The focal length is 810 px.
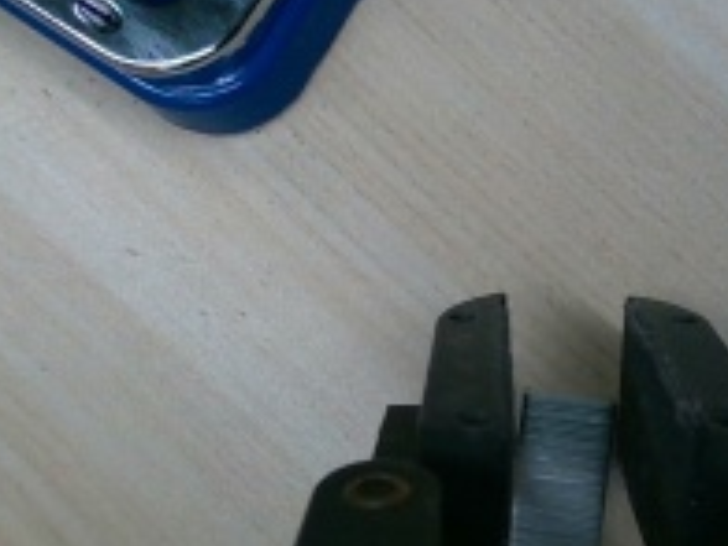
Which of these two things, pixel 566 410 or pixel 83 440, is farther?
pixel 83 440

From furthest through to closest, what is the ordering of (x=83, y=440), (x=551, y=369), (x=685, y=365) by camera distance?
(x=83, y=440), (x=551, y=369), (x=685, y=365)

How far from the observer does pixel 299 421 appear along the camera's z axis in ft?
0.398

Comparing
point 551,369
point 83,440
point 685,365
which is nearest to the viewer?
point 685,365

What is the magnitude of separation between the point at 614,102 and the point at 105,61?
2.71 inches

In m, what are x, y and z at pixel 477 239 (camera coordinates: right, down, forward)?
(0.017, -0.005, 0.115)

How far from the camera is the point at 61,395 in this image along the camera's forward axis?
5.15 inches

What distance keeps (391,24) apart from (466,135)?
0.064 ft

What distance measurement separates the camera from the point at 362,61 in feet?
0.394

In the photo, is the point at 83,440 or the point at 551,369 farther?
the point at 83,440

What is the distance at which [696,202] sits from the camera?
4.25 inches

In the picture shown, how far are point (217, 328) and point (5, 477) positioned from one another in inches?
1.63

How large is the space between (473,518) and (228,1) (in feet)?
0.240

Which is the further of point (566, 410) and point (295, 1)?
point (295, 1)

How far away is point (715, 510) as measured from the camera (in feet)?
0.226

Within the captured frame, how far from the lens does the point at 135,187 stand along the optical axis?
0.128 meters

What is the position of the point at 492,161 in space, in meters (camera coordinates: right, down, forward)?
(0.019, -0.016, 0.115)

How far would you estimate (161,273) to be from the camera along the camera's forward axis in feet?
0.417

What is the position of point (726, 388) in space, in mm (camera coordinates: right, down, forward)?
(35, 11, 72)

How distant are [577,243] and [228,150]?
0.174 ft

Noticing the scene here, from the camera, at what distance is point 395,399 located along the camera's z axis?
118 mm

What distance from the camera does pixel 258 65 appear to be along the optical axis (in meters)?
0.115
